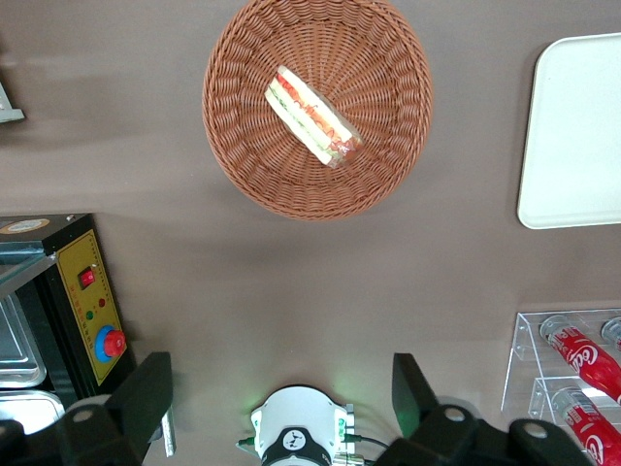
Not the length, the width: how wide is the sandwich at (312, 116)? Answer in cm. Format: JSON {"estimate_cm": 5.6}
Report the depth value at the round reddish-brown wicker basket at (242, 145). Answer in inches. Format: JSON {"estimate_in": 21.0}
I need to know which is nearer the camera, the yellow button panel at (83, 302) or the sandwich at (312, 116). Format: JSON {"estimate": "sandwich"}
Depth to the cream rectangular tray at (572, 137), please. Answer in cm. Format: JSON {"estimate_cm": 53.7}
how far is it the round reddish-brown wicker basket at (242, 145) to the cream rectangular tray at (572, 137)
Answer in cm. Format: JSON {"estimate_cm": 47.5}
